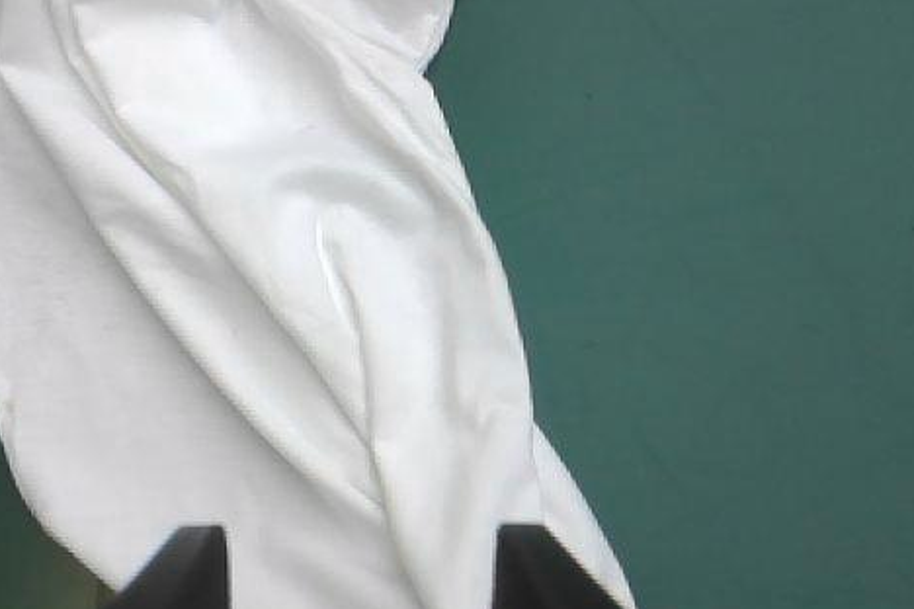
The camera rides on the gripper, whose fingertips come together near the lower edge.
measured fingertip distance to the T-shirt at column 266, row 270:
23 cm
